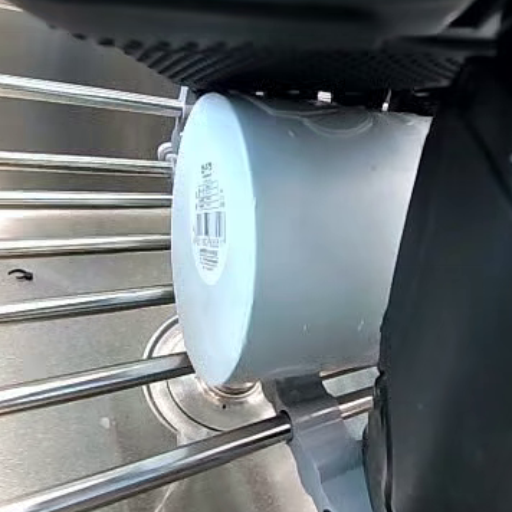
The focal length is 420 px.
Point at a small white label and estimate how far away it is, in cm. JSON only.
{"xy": [207, 215], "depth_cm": 8.3}
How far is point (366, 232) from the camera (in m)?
0.07
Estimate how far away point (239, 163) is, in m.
0.07
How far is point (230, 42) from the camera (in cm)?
5.9
